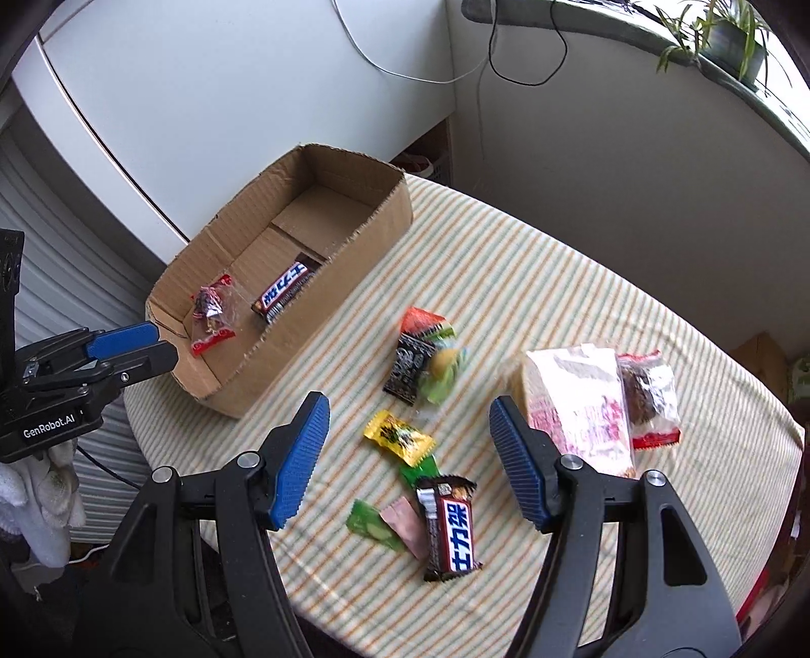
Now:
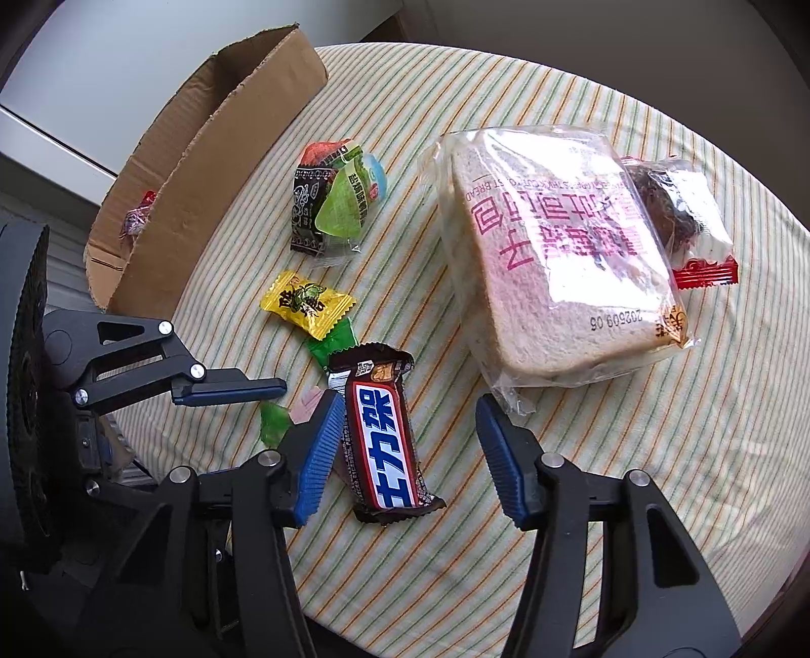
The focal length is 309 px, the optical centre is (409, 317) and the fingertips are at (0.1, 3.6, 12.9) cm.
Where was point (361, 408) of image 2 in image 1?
[448, 514]
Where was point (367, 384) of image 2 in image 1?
[451, 500]
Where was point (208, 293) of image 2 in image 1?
[297, 401]
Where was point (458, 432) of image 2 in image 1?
[493, 527]
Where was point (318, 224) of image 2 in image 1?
[421, 389]
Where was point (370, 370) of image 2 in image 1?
[450, 491]
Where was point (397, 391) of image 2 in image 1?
[469, 505]
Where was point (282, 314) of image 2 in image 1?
[380, 442]
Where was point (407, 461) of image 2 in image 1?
[470, 542]
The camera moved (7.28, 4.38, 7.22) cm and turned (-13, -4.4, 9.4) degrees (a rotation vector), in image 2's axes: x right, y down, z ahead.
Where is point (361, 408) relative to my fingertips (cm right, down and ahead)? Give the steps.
Match in image 1: (448, 514)
Lens distortion: too large to triangulate
Depth ≈ 11.5 cm
Right of the camera ≈ -1.9 cm
Down from the camera ≈ 3.5 cm
From the fingertips = (right, down, depth) - fingertips = (-1.9, 3.5, 11.5) - (0.1, 3.6, 12.9) = (-2.0, -0.1, -1.4) cm
Between the fingers? yes
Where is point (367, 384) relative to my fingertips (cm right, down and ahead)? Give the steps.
Match in image 1: (451, 500)
Lens distortion: too large to triangulate
Depth ≈ 11.9 cm
Right of the camera = (x - centre x) * depth / focal length = (367 - 409) * 11.9 / 309 = -1.6 cm
Down from the camera = (y - centre y) * depth / focal length = (384 - 317) * 11.9 / 309 = 2.6 cm
From the fingertips = (right, down, depth) - fingertips = (-1.6, 2.6, 11.9) - (0.1, 3.6, 12.9) = (-1.7, -1.0, -1.0) cm
Between the fingers? maybe
